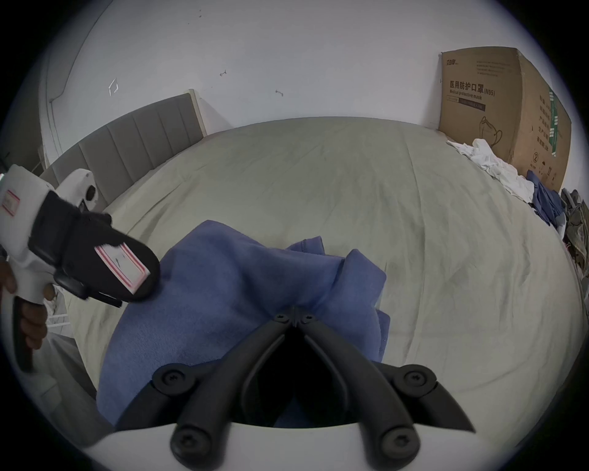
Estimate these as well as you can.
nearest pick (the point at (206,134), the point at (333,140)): the point at (333,140)
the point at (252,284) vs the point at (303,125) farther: the point at (303,125)
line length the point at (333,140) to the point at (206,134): 1075 millimeters
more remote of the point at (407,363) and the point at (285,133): the point at (285,133)
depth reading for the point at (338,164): 297 millimeters
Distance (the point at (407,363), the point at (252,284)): 130 millimeters
